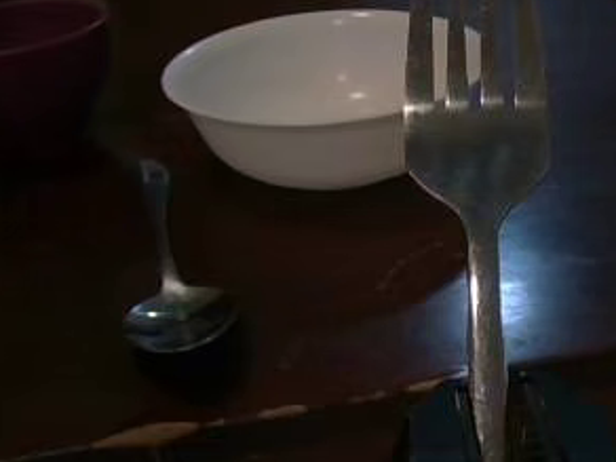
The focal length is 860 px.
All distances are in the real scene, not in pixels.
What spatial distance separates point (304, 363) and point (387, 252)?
7.8 centimetres

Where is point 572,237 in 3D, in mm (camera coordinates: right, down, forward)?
(109, 2, 347)

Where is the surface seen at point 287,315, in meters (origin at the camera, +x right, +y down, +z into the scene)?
(-0.007, 0.031, 0.319)

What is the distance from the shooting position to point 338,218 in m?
0.38

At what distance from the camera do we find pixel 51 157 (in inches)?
18.50

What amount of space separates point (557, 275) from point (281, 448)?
0.13 m

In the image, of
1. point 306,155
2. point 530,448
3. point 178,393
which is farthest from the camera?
point 306,155

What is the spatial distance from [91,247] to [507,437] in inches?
11.93

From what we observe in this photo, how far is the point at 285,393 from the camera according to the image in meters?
0.28

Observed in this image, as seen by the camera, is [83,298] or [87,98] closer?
[83,298]

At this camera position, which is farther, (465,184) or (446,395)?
(465,184)

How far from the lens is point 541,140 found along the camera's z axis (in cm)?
13.2

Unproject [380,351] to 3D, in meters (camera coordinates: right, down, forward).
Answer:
(0.025, 0.041, 0.295)

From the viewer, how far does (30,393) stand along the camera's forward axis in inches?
11.67

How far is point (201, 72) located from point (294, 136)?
95 mm

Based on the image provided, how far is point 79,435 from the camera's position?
275 mm

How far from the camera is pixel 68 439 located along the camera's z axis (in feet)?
0.90

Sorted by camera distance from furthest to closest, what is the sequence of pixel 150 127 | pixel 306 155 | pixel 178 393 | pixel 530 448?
pixel 150 127 → pixel 306 155 → pixel 178 393 → pixel 530 448

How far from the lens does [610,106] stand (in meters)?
0.46

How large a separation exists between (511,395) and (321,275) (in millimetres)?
242

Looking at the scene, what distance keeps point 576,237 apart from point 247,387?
0.15 metres

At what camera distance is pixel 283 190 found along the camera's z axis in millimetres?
408

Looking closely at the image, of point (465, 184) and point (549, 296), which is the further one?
point (549, 296)
